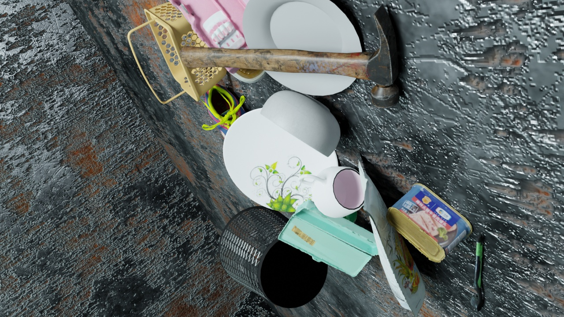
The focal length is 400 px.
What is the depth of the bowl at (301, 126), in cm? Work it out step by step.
Edge pixels: (269, 96), (339, 140)
True span across the line of sight ≈ 13.0 cm
Span in the image = √((339 - 269)² + (140 - 96)²) = 83 px
Distance = focal length · true span / span in the image = 400 · 13.0 / 83 = 62.7 cm
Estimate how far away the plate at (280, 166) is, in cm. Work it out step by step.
Edge pixels: (223, 141), (311, 193)
True span across the line of sight ≈ 19.7 cm
Span in the image = √((311 - 223)² + (193 - 141)²) = 102 px
Distance = focal length · true span / span in the image = 400 · 19.7 / 102 = 77.3 cm
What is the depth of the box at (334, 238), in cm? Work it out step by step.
Edge pixels: (289, 218), (369, 260)
True span across the line of sight ≈ 17.8 cm
Span in the image = √((369 - 289)² + (260 - 218)²) = 90 px
Distance = focal length · true span / span in the image = 400 · 17.8 / 90 = 79.1 cm
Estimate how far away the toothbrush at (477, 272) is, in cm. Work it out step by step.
Edge pixels: (479, 236), (478, 311)
True span across the line of sight ≈ 10.8 cm
Span in the image = √((479 - 478)² + (311 - 236)²) = 75 px
Distance = focal length · true span / span in the image = 400 · 10.8 / 75 = 57.6 cm
